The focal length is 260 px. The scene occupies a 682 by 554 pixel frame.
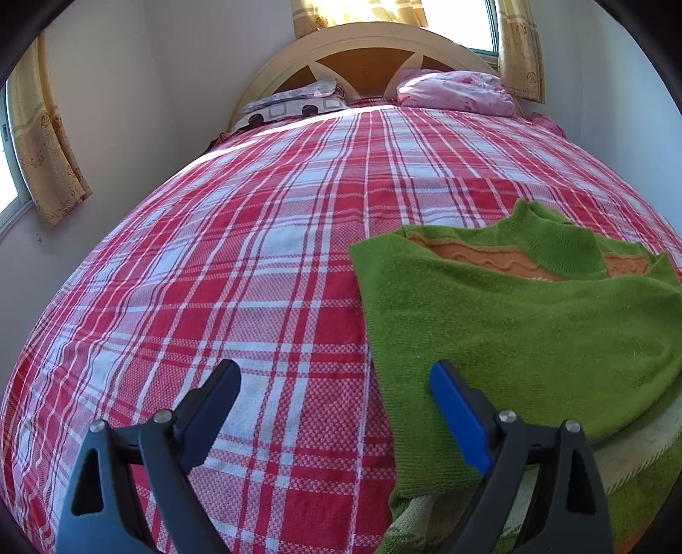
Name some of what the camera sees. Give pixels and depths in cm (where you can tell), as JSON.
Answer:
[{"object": "rounded wooden headboard", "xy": [362, 43]}, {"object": "pink pillow", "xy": [455, 94], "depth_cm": 79.4}, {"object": "patterned pillow", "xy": [293, 104], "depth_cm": 102.3}, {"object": "small green sweater", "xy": [511, 332], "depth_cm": 12.6}]

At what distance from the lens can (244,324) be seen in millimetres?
189

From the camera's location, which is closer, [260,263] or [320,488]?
[320,488]

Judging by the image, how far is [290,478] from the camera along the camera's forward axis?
10.9cm

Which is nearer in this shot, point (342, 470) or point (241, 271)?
point (342, 470)

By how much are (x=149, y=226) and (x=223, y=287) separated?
315mm

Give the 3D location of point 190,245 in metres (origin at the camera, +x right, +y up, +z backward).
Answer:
(-0.181, 0.059, -0.294)

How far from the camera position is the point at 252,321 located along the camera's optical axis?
0.618 feet

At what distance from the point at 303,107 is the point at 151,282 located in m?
1.162

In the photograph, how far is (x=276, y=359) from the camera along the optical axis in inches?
6.41

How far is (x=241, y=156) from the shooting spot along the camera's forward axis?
2.041ft

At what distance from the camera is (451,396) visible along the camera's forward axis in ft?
0.294

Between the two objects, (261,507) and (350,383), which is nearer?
(261,507)

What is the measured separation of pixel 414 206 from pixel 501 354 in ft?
0.642

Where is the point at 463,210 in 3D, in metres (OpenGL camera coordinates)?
(0.142, 0.088, -0.248)

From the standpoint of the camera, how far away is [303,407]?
0.448 feet

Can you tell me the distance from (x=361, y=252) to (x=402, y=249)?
3.3 centimetres

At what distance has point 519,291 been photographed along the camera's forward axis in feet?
0.497
